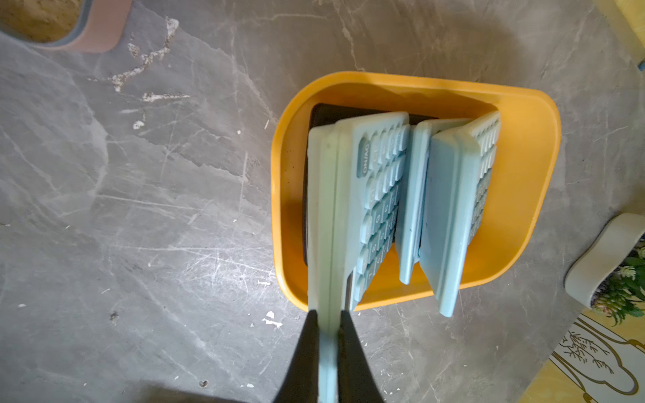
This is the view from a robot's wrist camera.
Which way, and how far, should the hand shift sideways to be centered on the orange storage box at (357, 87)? 2.0 centimeters right, more or less.
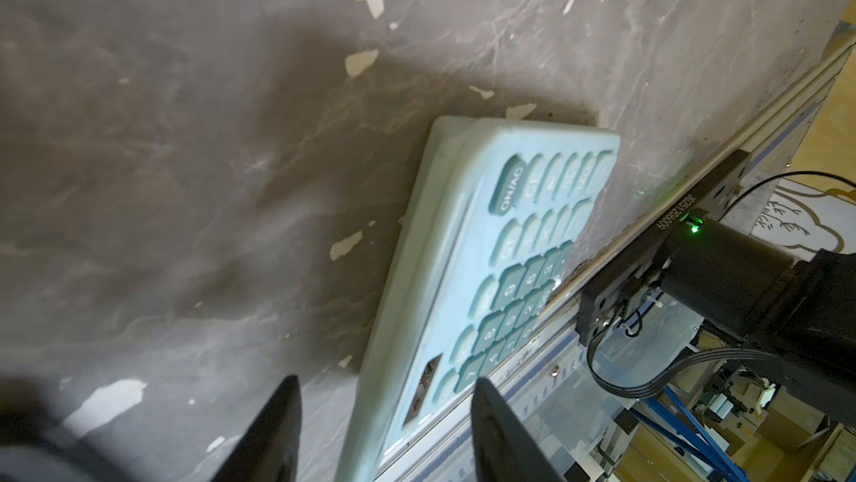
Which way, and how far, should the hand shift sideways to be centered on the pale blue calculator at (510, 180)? 3.7 centimeters right, more or less.
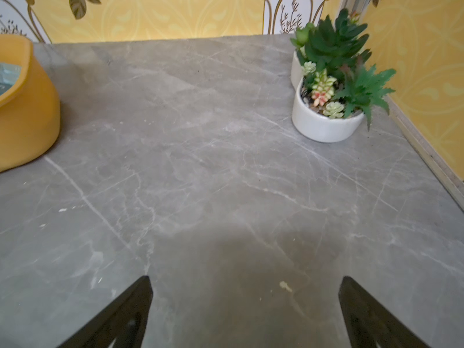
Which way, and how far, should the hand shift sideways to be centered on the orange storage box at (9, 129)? 21.8 centimeters left, more or less.
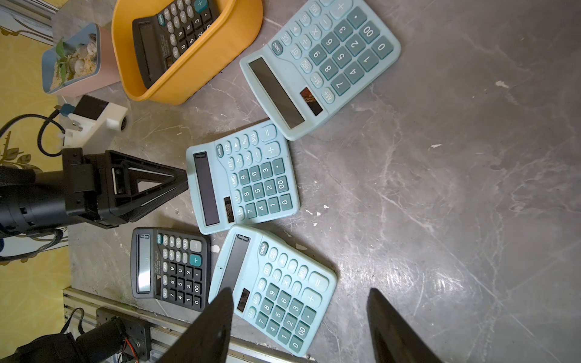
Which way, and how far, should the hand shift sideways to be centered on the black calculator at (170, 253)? 21.3 centimeters left, more or less.
